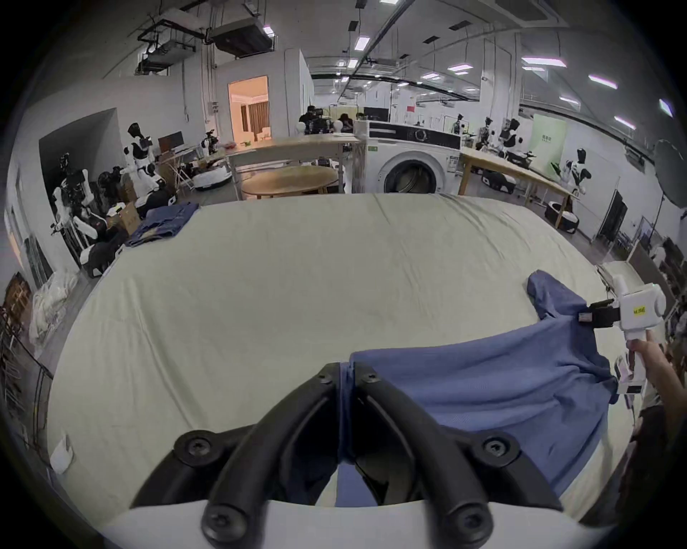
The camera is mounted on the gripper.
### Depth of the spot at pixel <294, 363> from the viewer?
0.26 m.

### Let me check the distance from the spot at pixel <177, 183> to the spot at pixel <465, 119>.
7.75 m.

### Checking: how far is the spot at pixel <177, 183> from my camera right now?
2.89 m.

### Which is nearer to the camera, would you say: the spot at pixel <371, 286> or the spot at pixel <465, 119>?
The spot at pixel <371, 286>.

